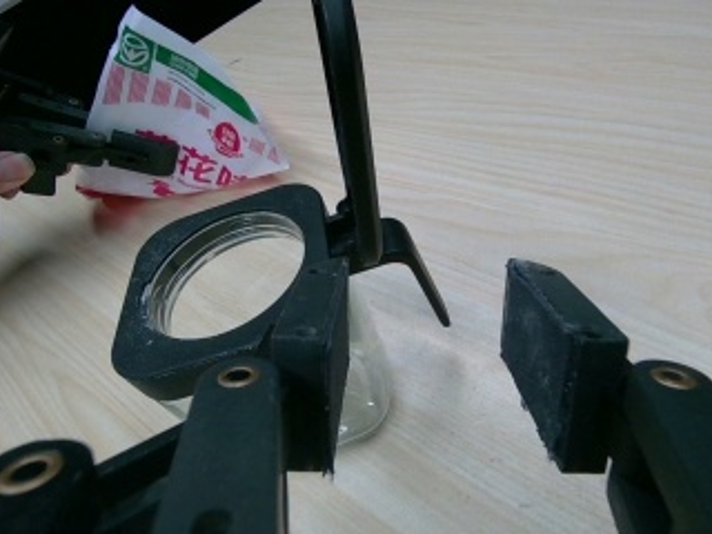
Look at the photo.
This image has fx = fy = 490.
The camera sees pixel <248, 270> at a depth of 287mm.
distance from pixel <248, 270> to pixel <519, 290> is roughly 216mm
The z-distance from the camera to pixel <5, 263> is 370mm.
